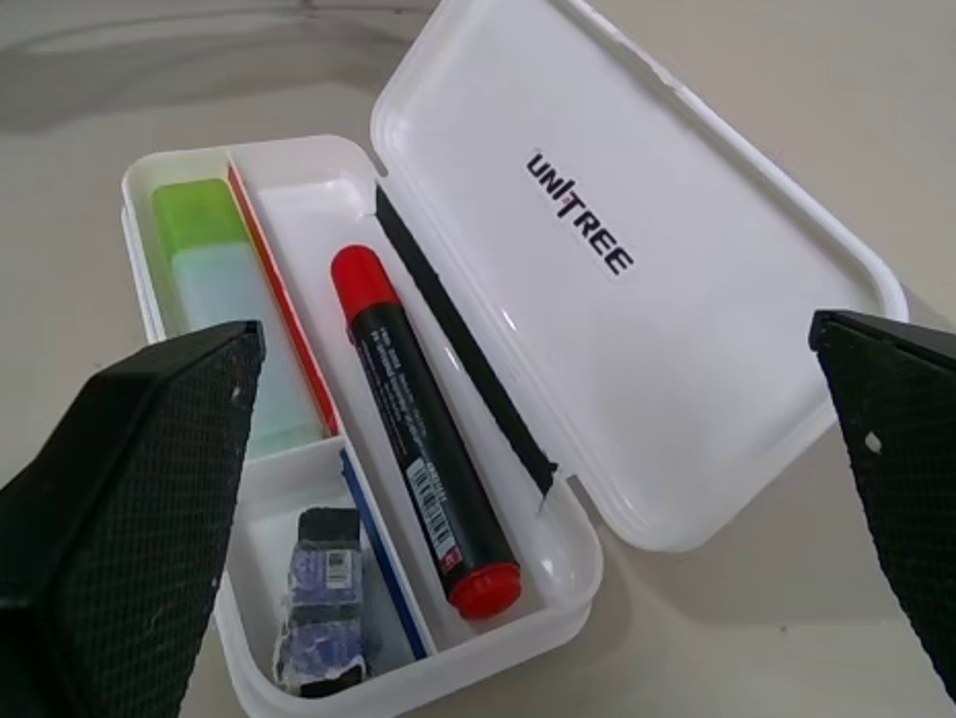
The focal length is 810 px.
<question>Which side of the red marker near column 416, row 431 is the inner side, facing the green marker near column 210, row 282, in the image, right or left?</question>
<answer>left</answer>
<question>If a divider is placed between the green marker near column 210, row 282 and the thin black pen near column 461, row 348, on which side of it in the image does the thin black pen near column 461, row 348 end up, right or left?</question>
<answer>right</answer>
